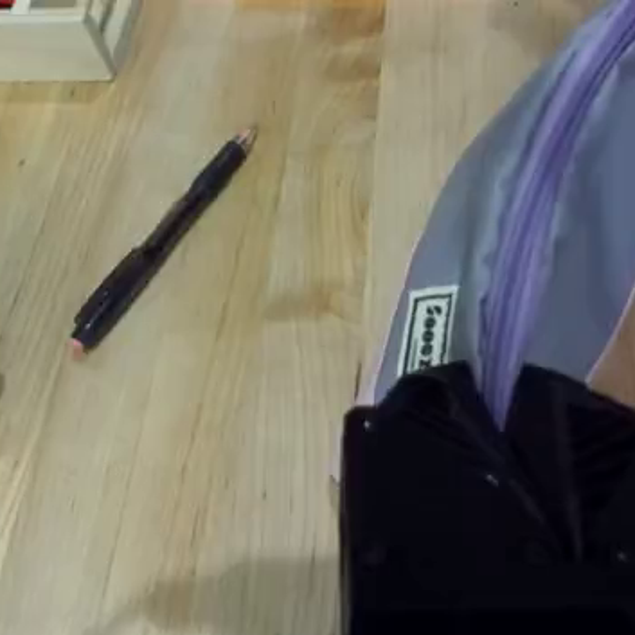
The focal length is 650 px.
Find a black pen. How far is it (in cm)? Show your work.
Pixel: (110, 299)
Opposite edges: (72, 346), (256, 131)
Apparent size = sqrt((256 - 72)^2 + (346 - 131)^2) = 283 px
Actual size: about 14.5 cm
Distance = focal length * actual size / apparent size = 650 * 14.5 / 283 = 33.3 cm
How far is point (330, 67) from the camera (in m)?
0.36
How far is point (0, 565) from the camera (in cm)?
26.4
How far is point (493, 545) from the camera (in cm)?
10.8
